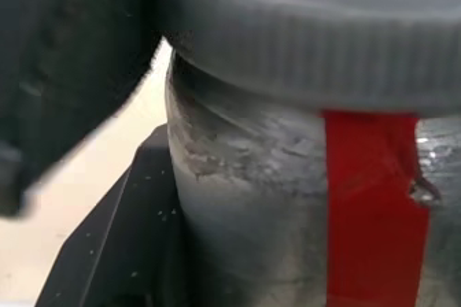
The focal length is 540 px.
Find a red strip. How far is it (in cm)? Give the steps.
Location: (379, 229)
Opposite edges: (329, 268), (421, 269)
Size in the image = √((421 − 329)² + (269 − 268)²) = 92 px
True size ≈ 1.0 cm
Distance = focal length × true size ÷ size in the image = 540 × 1.0 ÷ 92 = 5.9 cm
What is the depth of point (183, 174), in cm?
6.4
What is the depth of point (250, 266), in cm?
6.2
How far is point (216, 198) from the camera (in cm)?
6.1
